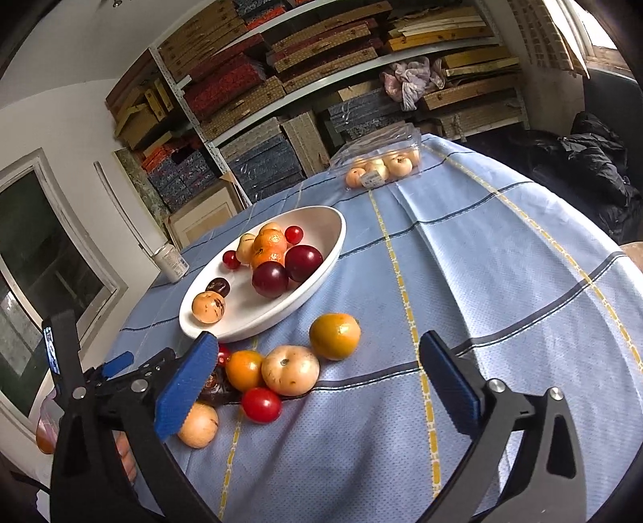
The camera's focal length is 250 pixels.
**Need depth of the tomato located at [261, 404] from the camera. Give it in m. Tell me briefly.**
The z-distance from the camera to the tomato located at [261, 404] is 0.157 m.

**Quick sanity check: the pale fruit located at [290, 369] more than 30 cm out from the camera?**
No

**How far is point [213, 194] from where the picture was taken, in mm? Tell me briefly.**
The camera is separated from point [213, 194] by 1357 mm.

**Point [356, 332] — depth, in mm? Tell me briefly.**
Seen from the camera, point [356, 332] lies at a depth of 178 mm.

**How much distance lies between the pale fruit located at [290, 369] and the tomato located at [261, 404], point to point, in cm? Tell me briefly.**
From the pale fruit located at [290, 369] to the tomato located at [261, 404] it is 3.6 cm.

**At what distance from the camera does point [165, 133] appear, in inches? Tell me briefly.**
From the viewpoint of this photo, point [165, 133] is 53.3 in away.

